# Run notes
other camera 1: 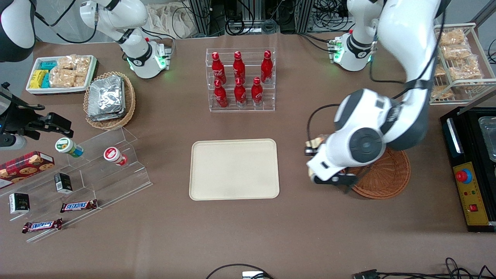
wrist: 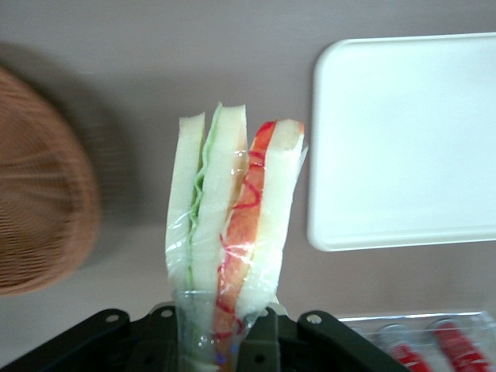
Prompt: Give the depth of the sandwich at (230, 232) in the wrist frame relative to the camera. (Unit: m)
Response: approximately 0.113 m

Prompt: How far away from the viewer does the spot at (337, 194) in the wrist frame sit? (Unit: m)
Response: approximately 0.391 m

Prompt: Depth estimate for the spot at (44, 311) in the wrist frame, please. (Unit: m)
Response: approximately 0.468 m

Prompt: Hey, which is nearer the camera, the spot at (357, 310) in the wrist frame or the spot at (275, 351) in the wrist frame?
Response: the spot at (275, 351) in the wrist frame

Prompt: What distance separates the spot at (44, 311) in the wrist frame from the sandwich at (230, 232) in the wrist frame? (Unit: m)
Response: approximately 0.501 m

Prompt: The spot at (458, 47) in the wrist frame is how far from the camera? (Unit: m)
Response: approximately 0.325 m

